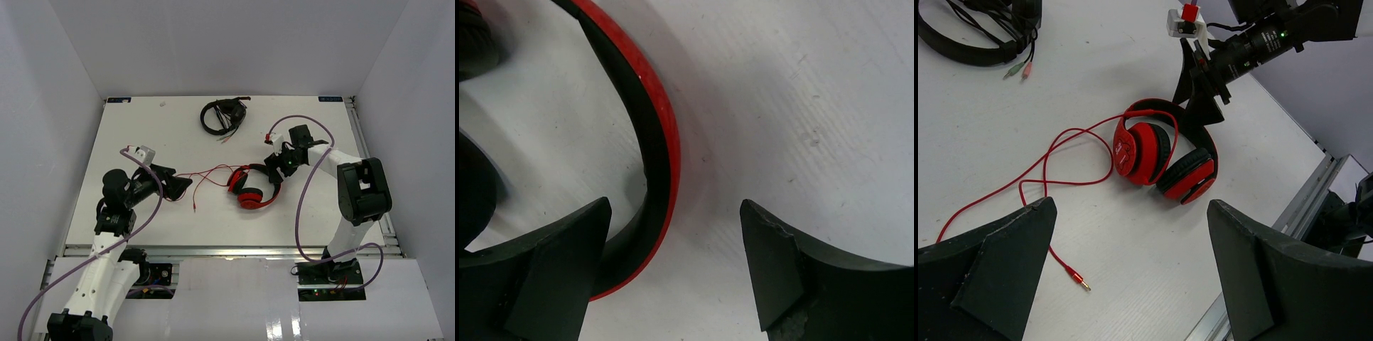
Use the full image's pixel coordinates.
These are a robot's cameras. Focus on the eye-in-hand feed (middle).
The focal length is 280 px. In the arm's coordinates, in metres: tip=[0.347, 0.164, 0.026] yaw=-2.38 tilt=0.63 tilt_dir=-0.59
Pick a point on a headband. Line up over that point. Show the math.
Headband: at (662, 142)
Where the gripper would land: (678, 198)
Offset right in the image ~ 0.000 m
Offset up in the image ~ 0.037 m
Image right, in the arm's axes = (cos(yaw), sin(yaw)) = (cos(-2.38), sin(-2.38)) = (-0.724, -0.690)
Image up, in the arm's axes = (-sin(yaw), cos(yaw)) = (0.690, -0.724)
Move = offset right * image right + offset up * image up = 0.000 * (-0.724, -0.690) + 0.037 * (0.690, -0.724) = (0.026, -0.027) m
Target = tip + move = (0.347, 0.164) + (0.026, -0.027) = (0.373, 0.137) m
Distance to move = sqrt(0.026**2 + (-0.027)**2) = 0.037 m
Lined up already (within 0.02 m)? 0.037 >= 0.02, so no
